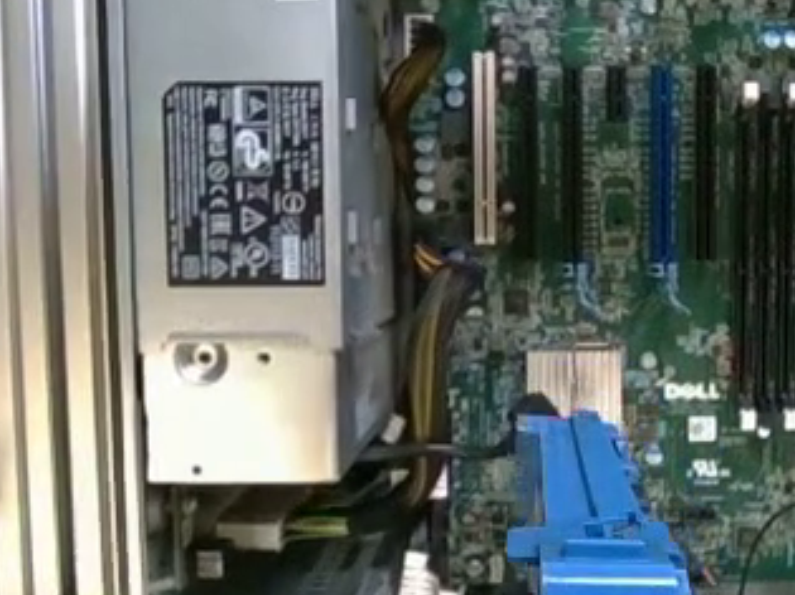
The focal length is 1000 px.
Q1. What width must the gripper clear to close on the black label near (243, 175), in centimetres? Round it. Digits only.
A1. 5

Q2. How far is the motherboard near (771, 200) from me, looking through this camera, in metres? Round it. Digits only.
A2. 0.46

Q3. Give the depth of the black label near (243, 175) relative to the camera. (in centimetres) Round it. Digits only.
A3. 31

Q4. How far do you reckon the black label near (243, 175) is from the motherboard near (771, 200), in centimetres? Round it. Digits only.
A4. 25

